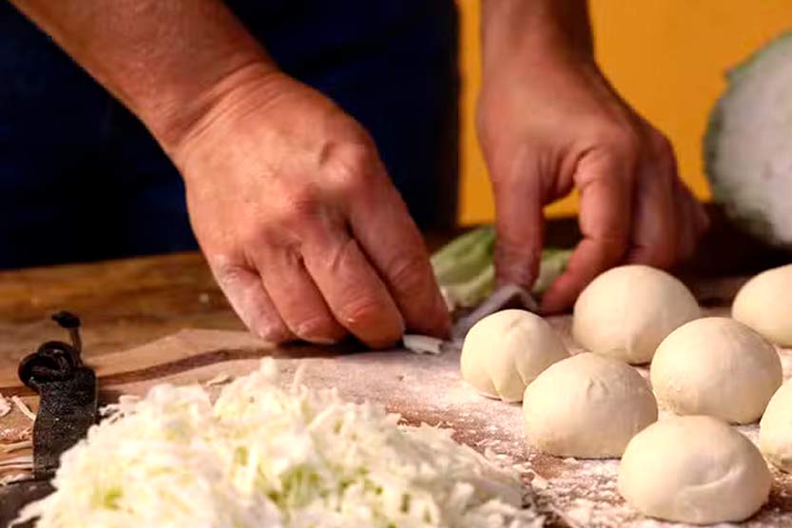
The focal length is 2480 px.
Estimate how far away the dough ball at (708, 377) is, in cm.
104.3
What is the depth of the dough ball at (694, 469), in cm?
94.0
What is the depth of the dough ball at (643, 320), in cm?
113.1
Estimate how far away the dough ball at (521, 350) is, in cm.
107.5
